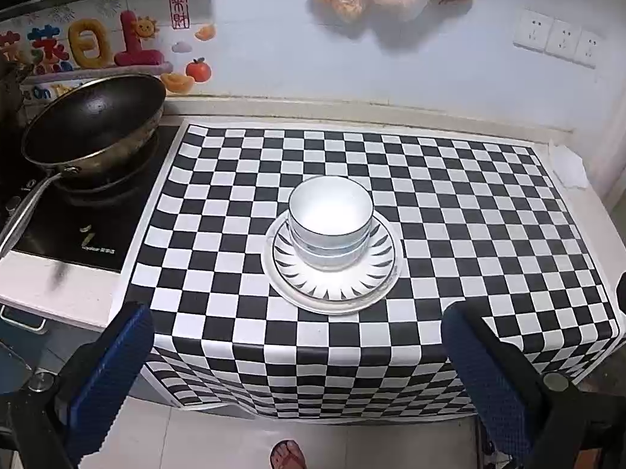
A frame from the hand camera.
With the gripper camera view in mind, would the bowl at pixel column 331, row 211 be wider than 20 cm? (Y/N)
N.
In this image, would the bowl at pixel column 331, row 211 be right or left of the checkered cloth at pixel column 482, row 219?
left
